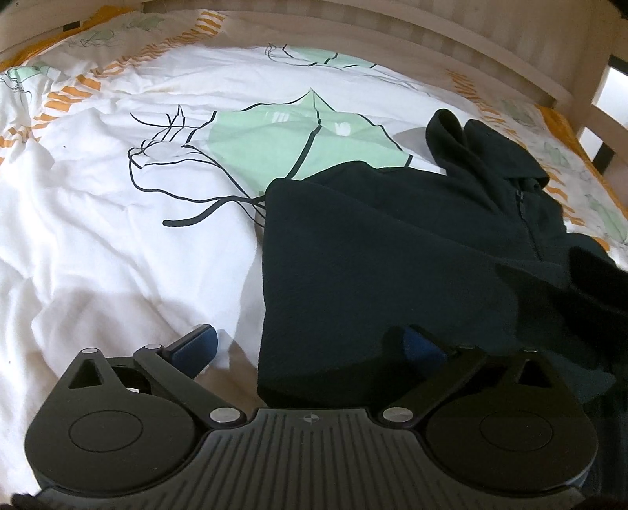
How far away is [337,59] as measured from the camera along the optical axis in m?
0.530

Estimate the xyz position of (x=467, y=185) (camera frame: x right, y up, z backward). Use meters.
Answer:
(0.148, 0.072, -0.240)

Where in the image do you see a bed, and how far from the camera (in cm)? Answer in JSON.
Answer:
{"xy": [98, 243], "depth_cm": 14.4}

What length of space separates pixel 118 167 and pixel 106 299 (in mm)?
122

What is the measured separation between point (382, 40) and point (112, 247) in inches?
38.47

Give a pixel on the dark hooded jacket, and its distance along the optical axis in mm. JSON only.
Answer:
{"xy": [393, 255], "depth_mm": 156}

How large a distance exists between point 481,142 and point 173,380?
0.404 m

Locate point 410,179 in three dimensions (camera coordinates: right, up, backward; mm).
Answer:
(86, 70, -232)

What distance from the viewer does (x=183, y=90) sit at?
334 millimetres

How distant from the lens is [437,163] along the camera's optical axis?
283 millimetres

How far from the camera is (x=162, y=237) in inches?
6.14

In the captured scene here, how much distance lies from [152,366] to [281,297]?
0.071m

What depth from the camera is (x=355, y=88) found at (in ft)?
1.321

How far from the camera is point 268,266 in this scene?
0.147 meters

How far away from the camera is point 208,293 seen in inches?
5.62

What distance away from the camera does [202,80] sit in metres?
0.350

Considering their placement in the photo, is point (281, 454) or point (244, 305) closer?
point (281, 454)

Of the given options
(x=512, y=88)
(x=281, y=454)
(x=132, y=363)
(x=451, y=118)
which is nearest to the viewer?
(x=281, y=454)

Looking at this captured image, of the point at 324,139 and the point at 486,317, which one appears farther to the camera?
the point at 324,139
